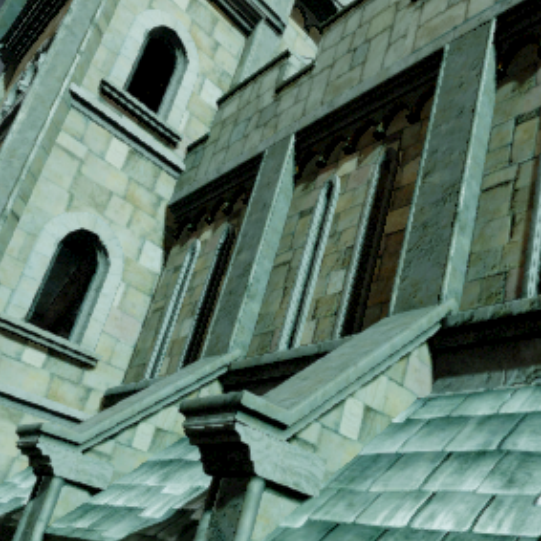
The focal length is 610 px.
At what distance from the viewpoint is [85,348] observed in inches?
396

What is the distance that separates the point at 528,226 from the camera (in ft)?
16.9

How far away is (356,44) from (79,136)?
4.80m

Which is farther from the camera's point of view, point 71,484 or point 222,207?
point 222,207

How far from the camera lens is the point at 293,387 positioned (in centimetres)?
441

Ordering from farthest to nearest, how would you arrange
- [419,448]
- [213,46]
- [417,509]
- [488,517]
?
[213,46] > [419,448] > [417,509] > [488,517]

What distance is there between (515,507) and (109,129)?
10.1 m

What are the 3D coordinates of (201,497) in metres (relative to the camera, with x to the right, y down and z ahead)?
(-0.56, 1.83, 4.85)

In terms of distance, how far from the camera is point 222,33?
1370 centimetres

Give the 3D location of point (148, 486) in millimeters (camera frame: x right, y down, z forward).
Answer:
(-1150, 2056, 5801)

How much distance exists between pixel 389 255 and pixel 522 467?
12.0ft

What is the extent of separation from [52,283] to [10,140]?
4091mm

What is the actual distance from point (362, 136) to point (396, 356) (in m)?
4.19

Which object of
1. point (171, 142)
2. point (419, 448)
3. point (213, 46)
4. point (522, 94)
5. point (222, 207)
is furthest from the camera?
point (213, 46)

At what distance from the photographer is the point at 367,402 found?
14.7 feet

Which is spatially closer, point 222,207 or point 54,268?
point 222,207

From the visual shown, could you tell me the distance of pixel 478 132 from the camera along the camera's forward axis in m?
6.08

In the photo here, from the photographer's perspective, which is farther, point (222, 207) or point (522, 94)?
point (222, 207)

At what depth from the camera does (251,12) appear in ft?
45.4

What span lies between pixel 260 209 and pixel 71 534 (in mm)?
4861

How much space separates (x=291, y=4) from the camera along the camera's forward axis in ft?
47.9

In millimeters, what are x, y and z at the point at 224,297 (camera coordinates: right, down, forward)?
(-553, 401, 8347)

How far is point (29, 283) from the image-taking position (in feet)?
32.9
